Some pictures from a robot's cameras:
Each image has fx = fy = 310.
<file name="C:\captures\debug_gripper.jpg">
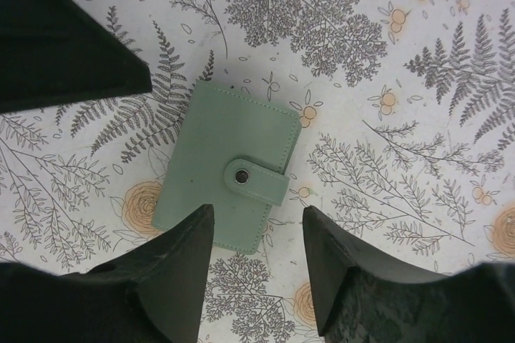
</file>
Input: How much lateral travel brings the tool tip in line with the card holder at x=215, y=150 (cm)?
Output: Left 2.9 cm.
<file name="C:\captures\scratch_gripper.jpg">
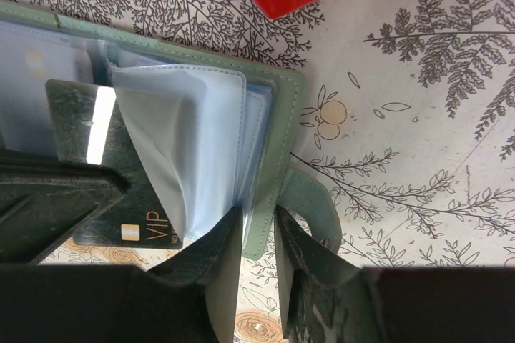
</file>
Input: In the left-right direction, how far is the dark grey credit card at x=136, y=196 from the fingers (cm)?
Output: Left 6.0 cm.
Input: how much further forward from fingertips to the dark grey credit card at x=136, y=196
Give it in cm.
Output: About 0.7 cm.
